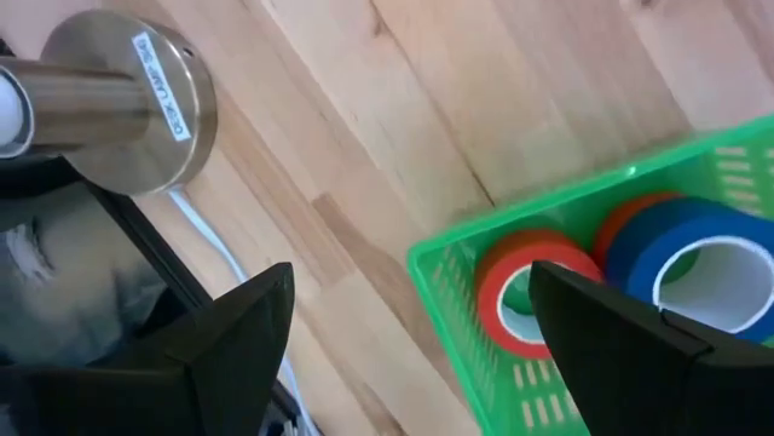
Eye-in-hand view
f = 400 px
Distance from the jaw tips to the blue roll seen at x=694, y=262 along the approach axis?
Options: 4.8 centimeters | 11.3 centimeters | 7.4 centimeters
7.4 centimeters

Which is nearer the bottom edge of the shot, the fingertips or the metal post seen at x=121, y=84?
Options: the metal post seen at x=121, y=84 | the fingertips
the fingertips

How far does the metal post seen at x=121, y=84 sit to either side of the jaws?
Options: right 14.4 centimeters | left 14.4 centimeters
left 14.4 centimeters

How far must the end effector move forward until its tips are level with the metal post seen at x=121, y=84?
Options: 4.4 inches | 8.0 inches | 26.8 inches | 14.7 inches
4.4 inches

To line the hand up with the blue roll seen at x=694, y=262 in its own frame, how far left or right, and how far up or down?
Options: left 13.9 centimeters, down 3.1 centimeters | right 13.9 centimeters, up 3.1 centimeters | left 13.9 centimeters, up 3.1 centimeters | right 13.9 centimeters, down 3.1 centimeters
right 13.9 centimeters, down 3.1 centimeters

